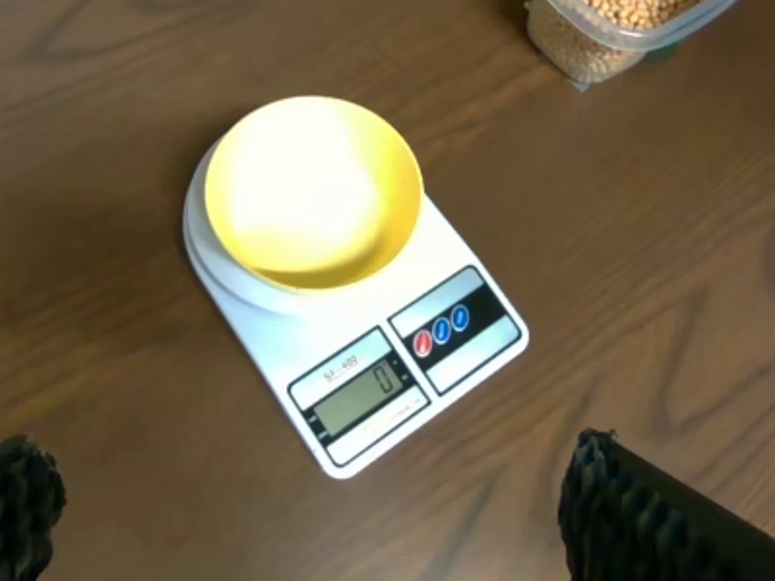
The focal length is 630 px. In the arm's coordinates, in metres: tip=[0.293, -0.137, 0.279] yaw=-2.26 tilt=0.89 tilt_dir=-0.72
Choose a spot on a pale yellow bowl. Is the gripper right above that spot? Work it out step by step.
Pale yellow bowl: pixel (314, 183)
Going straight down, the gripper lands at: (292, 524)
Gap right in the picture ≈ 0.008 m
Gap up in the picture ≈ 0.196 m
Picture right, in the arm's axes = (cos(yaw), sin(yaw)) = (cos(-2.26), sin(-2.26)) = (-0.636, -0.772)
Picture up, in the arm's axes = (-sin(yaw), cos(yaw)) = (0.772, -0.636)
Move = gap right × picture right + gap up × picture up = 0.008 × (-0.636, -0.772) + 0.196 × (0.772, -0.636) = (0.146, -0.131) m
Goal = tip + move = (0.293, -0.137) + (0.146, -0.131) = (0.439, -0.268) m
Distance to move = √(0.146² + (-0.131)²) = 0.196 m
Lined up (within 0.02 m)? 0.196 ≥ 0.02, so no
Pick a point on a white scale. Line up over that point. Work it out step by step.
White scale: pixel (374, 351)
Going straight down, the gripper lands at: (292, 524)
Gap right in the picture ≈ 0.047 m
Gap up in the picture ≈ 0.096 m
Picture right, in the arm's axes = (cos(yaw), sin(yaw)) = (cos(-2.26), sin(-2.26)) = (-0.636, -0.772)
Picture up, in the arm's axes = (-sin(yaw), cos(yaw)) = (0.772, -0.636)
Move = gap right × picture right + gap up × picture up = 0.047 × (-0.636, -0.772) + 0.096 × (0.772, -0.636) = (0.044, -0.097) m
Goal = tip + move = (0.293, -0.137) + (0.044, -0.097) = (0.337, -0.234) m
Distance to move = √(0.044² + (-0.097)²) = 0.107 m
Lined up to begin with (within 0.02 m)? 0.107 ≥ 0.02, so no
